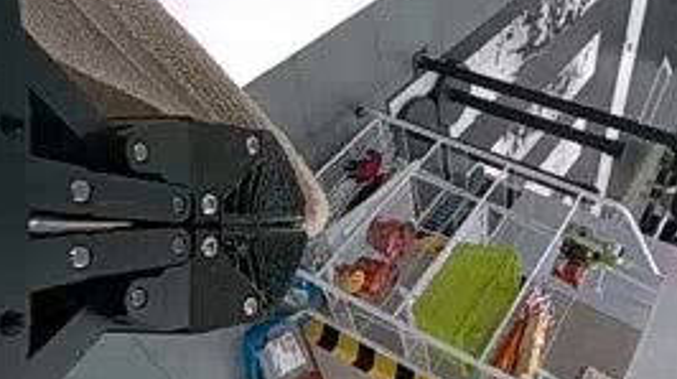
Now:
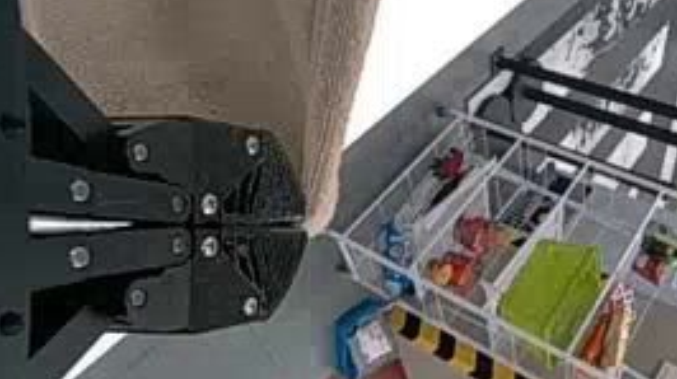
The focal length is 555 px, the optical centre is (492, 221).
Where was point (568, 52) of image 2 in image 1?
[497, 56]
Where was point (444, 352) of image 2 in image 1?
[364, 363]
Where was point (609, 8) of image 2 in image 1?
[539, 14]
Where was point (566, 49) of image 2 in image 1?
[494, 53]
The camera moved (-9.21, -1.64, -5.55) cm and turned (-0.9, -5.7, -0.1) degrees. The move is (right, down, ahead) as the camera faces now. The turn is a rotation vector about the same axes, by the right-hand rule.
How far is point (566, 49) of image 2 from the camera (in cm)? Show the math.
Match in image 1: (494, 53)
Lens distortion: small
With the camera's turn undone = (494, 53) rotated by (0.9, 5.7, 0.1) degrees = (550, 43)
Disparity in x = 550 - 566 = -16 px
Pixels from centre = 550 - 492 = 58 px
Depth = (focal length * move right - pixels from centre * move ahead) / disparity = (555 * (-9.21) - 58 * (-5.55)) / (-16) = (-5111.55 - (-321.9)) / (-16) = -4789.65 / (-16) = 299.4 cm
